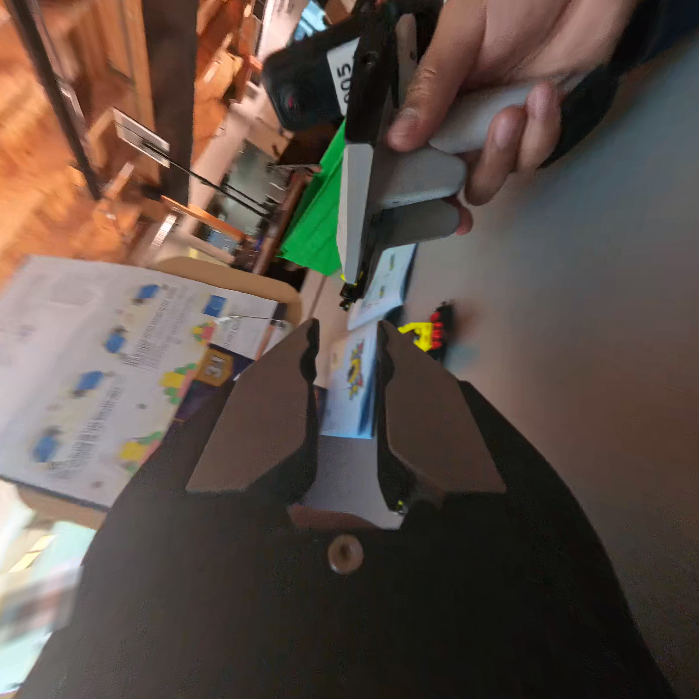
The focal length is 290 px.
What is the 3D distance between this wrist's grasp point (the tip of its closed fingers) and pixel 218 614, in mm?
123

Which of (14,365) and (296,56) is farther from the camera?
(14,365)

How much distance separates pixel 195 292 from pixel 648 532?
0.465 meters

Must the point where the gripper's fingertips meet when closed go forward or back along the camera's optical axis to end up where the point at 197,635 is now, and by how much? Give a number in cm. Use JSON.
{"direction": "back", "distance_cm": 11.1}

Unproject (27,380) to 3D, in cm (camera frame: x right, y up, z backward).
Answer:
(-39.8, -3.8, -36.3)

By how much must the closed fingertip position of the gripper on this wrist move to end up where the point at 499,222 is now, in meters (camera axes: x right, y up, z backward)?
(0.109, 0.077, -0.060)

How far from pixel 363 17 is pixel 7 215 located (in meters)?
5.180

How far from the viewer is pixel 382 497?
7.86 inches

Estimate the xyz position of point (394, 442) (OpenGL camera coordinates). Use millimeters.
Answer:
(11, -23, -74)

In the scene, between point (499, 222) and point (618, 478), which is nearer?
point (618, 478)

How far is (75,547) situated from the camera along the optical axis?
3.723 metres

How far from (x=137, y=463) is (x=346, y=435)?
0.798 feet

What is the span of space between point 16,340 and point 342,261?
0.515 metres

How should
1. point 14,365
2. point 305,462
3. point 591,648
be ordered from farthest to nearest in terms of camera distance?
point 14,365
point 305,462
point 591,648

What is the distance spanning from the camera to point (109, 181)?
4761 mm

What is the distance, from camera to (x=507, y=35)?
0.132 meters

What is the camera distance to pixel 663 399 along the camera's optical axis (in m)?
0.103

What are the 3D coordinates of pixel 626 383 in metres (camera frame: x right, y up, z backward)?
(0.107, -0.013, -0.113)

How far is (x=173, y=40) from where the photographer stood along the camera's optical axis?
140.89 inches

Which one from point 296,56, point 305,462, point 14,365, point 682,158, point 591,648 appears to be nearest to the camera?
point 591,648

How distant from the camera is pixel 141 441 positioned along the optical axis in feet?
1.094

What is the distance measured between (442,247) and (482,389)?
15.0 cm

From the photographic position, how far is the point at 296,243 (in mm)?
482

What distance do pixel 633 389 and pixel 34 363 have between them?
0.574m

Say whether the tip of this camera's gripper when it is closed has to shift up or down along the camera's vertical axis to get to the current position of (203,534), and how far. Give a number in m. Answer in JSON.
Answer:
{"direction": "down", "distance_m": 0.050}

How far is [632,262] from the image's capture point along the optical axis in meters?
0.128

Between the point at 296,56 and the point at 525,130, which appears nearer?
the point at 525,130
